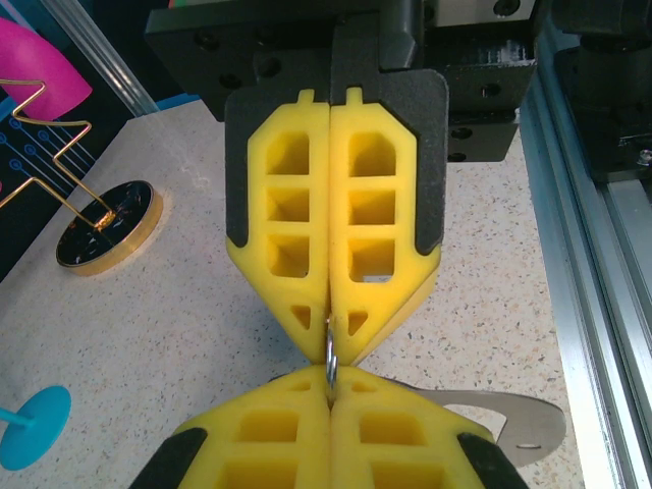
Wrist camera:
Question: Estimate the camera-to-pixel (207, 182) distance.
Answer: Roughly 53.8 centimetres.

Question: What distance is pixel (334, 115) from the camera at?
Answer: Roughly 8.8 centimetres.

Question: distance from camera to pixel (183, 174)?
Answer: Roughly 57.7 centimetres.

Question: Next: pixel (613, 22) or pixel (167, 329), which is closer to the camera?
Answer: Pixel (613, 22).

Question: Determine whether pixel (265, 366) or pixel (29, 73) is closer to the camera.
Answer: Pixel (265, 366).

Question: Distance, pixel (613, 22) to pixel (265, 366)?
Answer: Roughly 36.4 centimetres.

